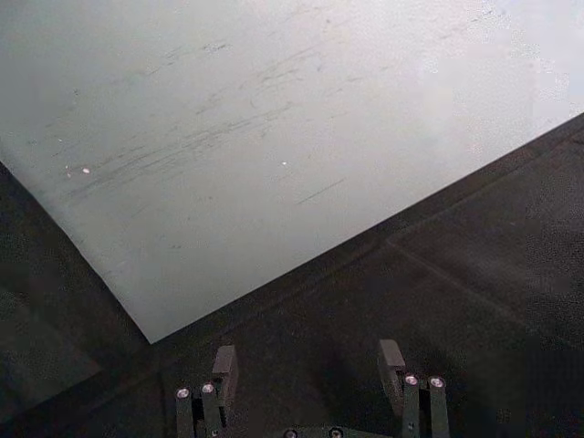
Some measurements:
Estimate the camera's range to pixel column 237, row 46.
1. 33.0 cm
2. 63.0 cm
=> 2.
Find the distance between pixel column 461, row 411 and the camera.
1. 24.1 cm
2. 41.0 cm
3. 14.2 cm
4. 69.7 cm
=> 1.
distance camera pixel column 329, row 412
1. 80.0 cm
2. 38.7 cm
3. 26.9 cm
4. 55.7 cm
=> 3.
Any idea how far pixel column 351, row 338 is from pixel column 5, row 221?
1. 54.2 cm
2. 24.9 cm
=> 1.
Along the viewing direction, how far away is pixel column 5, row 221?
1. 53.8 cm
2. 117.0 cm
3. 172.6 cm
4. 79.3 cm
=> 1.
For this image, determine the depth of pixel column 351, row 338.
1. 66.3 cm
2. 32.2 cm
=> 2.
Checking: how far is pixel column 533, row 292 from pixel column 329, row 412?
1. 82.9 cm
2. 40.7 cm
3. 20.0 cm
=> 3.
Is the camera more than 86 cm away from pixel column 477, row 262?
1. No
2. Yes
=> 1.
